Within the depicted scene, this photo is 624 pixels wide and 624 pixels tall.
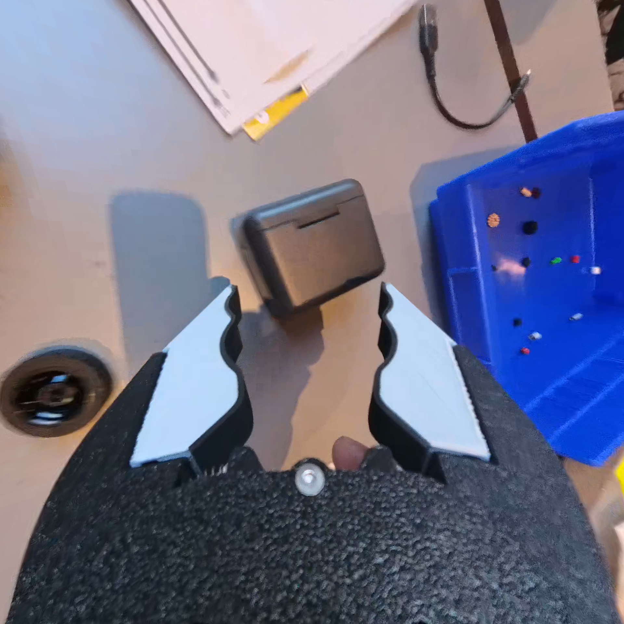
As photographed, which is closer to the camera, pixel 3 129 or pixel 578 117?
pixel 3 129

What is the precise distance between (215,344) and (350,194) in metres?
0.108

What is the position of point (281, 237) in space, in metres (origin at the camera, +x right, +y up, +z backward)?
(-0.015, 0.038, -0.133)

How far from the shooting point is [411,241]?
0.225m

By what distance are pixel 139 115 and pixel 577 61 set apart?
44.2 centimetres

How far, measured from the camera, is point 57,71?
0.420 feet

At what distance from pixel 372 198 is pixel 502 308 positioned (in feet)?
0.621

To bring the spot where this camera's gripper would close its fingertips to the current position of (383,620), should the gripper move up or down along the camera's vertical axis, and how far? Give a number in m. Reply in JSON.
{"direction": "down", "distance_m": 0.057}

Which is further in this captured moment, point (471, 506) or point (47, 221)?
point (47, 221)

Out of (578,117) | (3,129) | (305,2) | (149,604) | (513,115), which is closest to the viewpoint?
(149,604)

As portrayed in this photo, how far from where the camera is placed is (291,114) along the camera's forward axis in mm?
174

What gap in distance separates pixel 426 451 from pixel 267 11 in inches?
9.51

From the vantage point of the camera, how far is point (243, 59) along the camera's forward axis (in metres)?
0.157

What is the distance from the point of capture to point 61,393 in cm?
13.3

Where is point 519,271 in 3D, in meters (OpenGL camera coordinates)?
(0.222, 0.043, -0.280)

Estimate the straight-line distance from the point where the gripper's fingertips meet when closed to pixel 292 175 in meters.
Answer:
0.084

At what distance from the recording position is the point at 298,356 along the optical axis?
0.195 meters

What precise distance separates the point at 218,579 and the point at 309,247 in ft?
0.411

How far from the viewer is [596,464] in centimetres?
17.6

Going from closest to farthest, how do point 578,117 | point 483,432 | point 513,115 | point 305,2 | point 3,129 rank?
point 483,432 → point 3,129 → point 305,2 → point 513,115 → point 578,117

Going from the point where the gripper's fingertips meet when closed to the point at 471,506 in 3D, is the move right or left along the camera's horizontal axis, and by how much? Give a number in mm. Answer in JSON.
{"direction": "right", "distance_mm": 30}

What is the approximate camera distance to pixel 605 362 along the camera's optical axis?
255 mm

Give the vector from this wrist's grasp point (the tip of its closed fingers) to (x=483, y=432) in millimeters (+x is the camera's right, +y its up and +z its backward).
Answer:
(43, -44, 88)

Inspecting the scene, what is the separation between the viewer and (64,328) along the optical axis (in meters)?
0.140

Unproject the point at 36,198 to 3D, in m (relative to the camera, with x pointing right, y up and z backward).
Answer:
(-0.137, 0.056, -0.130)

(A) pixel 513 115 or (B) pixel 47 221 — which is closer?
(B) pixel 47 221

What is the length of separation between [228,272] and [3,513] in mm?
173
